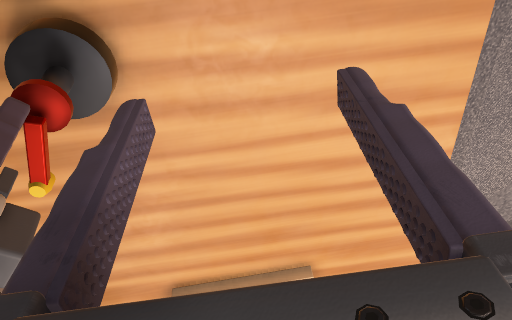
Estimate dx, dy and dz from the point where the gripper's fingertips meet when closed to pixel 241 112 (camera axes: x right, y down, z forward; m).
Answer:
(-0.012, -0.031, 0.289)

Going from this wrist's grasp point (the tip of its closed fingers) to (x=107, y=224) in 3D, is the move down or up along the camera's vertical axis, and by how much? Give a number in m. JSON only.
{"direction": "down", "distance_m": 0.043}

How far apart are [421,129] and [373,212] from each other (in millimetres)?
509

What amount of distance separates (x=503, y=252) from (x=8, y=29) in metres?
0.432

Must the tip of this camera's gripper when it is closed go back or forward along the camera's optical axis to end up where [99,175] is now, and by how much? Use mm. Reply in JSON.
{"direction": "back", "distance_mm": 50}

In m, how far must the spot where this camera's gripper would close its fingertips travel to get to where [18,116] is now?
0.211

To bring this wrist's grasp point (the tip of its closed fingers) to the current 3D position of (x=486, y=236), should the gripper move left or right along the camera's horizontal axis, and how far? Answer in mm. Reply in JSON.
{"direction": "right", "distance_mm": 51}

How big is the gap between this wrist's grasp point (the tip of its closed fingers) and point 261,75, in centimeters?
27.2

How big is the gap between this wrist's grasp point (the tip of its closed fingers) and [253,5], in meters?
0.250

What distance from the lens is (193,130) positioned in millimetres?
463

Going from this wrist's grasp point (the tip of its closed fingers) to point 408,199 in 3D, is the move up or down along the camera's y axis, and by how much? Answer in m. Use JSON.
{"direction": "down", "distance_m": 0.035}

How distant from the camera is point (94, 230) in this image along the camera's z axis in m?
0.101

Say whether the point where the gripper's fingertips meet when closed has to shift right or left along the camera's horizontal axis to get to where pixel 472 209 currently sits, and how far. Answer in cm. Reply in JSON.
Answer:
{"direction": "right", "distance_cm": 5.3}

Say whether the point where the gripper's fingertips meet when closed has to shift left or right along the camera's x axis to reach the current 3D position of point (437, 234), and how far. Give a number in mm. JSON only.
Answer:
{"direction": "right", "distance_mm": 45}

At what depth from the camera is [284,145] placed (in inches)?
19.44

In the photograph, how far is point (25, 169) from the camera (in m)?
0.467

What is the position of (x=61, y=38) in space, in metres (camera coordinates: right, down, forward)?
(-0.177, -0.110, 0.349)

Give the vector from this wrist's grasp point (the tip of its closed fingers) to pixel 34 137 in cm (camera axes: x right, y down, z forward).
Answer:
(-17.7, 0.7, 15.1)

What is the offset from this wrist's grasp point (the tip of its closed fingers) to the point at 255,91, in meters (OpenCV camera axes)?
(0.005, -0.053, 0.274)

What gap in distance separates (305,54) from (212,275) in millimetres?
403
